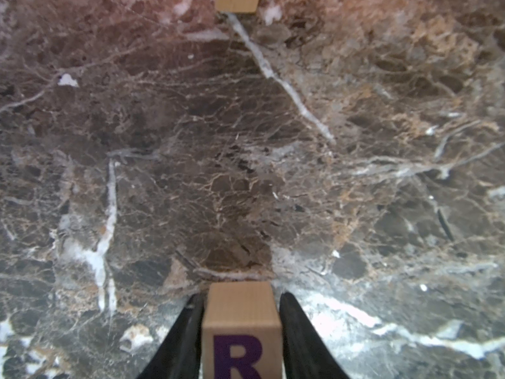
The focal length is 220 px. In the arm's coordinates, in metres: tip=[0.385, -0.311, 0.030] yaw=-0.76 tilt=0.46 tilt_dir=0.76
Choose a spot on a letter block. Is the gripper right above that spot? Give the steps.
Letter block: at (241, 313)
Going straight down, the gripper lands at: (238, 302)
Gap right in the picture ≈ 0.000 m
Gap up in the picture ≈ 0.004 m
Picture right, in the arm's axes = (cos(yaw), sin(yaw)) = (cos(-0.76), sin(-0.76)) = (0.725, -0.689)
Picture up, in the arm's axes = (-sin(yaw), cos(yaw)) = (0.689, 0.725)
Move = gap right · picture right + gap up · picture up = 0.000 · (0.725, -0.689) + 0.004 · (0.689, 0.725) = (0.003, 0.003) m
Target = tip + move = (0.385, -0.311) + (0.003, 0.003) = (0.388, -0.308) m
Length of the move = √(0.003² + 0.003²) = 0.004 m
Lined up (within 0.02 m)? 0.004 < 0.02, so yes
